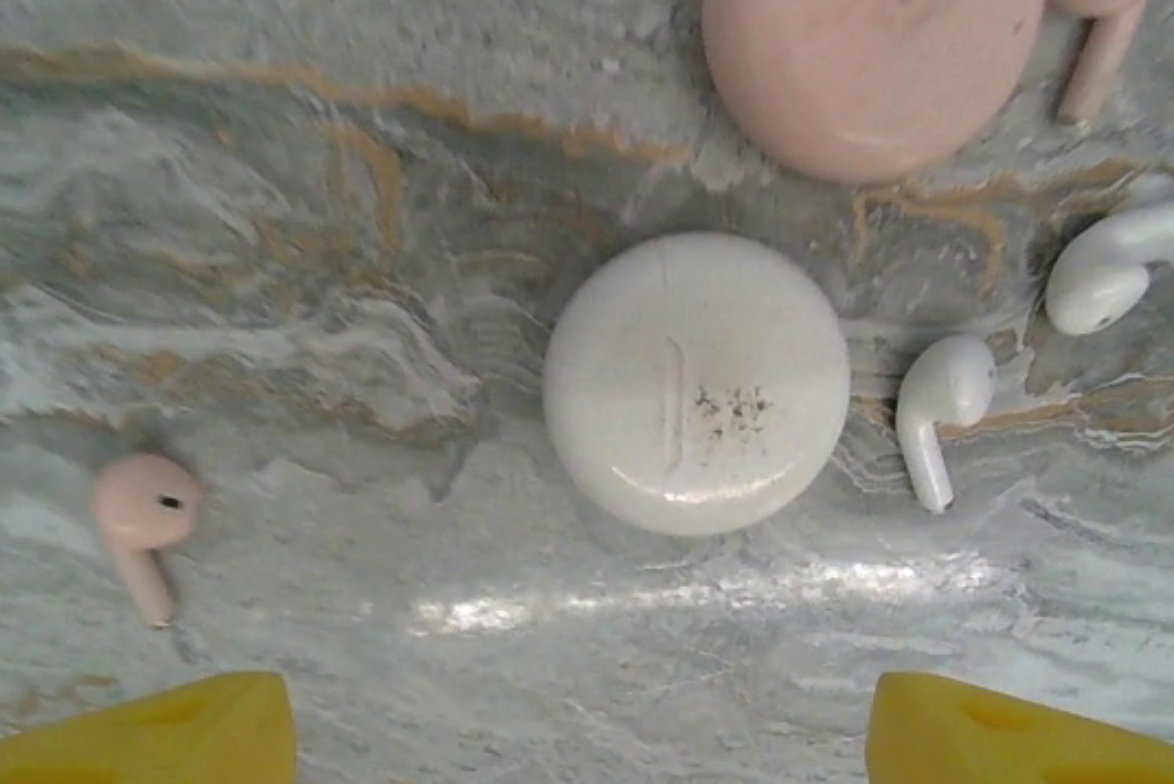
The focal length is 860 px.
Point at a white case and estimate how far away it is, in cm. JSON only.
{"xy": [698, 383], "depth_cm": 13.0}
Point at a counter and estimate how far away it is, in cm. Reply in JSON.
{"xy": [183, 200], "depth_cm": 13.6}
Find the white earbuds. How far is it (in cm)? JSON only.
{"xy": [1118, 264], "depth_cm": 14.4}
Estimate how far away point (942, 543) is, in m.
0.166
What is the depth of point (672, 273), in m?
0.129
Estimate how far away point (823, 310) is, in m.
0.134
